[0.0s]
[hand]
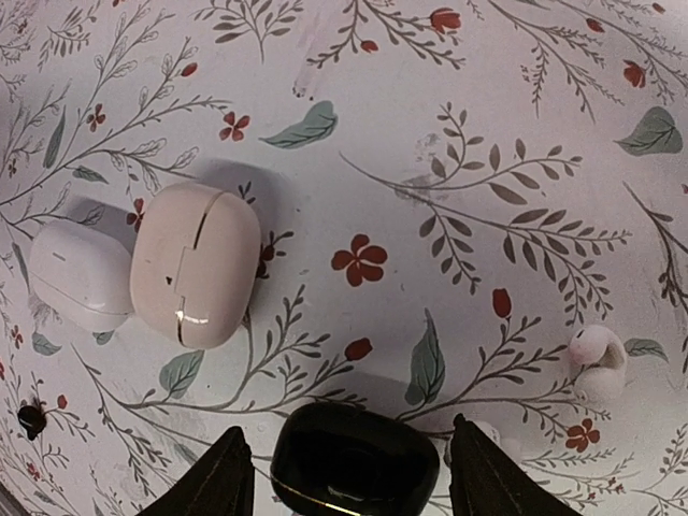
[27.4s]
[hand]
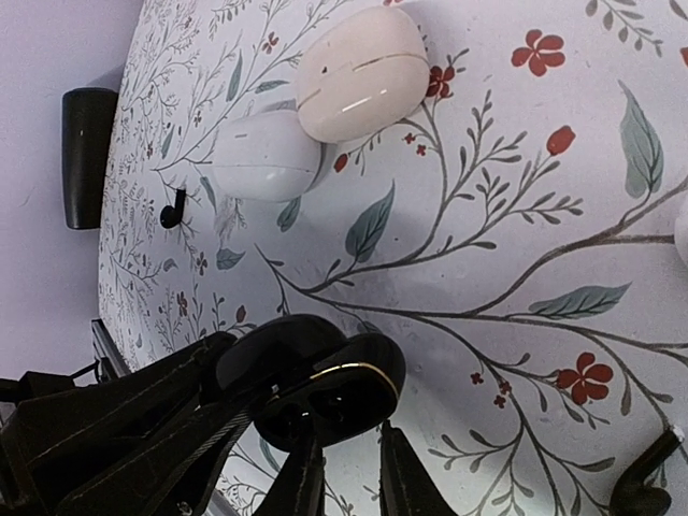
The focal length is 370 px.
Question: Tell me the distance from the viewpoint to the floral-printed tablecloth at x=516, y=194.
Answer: 3.8 inches

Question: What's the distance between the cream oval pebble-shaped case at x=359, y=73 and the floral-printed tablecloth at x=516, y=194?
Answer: 2.4 inches

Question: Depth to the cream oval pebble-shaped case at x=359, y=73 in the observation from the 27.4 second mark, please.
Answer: 4.1 inches

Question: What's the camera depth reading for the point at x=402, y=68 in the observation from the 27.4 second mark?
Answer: 3.9 inches

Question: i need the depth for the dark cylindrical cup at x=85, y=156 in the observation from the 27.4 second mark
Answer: 16.9 inches

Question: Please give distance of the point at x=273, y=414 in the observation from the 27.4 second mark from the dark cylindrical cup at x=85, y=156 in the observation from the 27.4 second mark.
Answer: 20.4 inches

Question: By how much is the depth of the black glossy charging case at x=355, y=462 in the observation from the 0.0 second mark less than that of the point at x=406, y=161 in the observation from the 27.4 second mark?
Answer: 1.0 inches

